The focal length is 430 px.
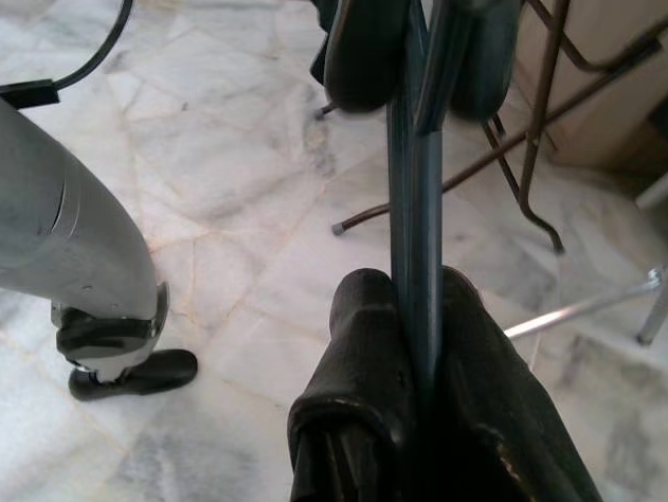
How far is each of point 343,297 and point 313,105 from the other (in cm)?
122.2

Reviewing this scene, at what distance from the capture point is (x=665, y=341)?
105.2cm

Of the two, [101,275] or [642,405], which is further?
[642,405]

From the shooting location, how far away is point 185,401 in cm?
70.6

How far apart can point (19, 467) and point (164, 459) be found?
19.4 centimetres

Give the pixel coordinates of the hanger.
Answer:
(416, 209)

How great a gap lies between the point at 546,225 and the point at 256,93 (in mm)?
843

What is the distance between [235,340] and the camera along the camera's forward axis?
78.5 centimetres

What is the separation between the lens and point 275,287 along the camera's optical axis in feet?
2.842

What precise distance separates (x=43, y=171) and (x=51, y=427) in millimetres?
580

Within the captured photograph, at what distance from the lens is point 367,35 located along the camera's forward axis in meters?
0.072

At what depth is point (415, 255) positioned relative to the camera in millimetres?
68

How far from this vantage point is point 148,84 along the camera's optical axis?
1103 millimetres

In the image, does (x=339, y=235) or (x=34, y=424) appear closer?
(x=34, y=424)

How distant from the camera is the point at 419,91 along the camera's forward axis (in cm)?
6.7

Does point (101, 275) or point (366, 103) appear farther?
point (101, 275)

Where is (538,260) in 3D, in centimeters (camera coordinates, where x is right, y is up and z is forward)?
(53.1, -2.3, 109.7)

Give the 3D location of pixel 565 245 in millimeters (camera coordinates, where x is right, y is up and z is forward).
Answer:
(638, 16, 1159)
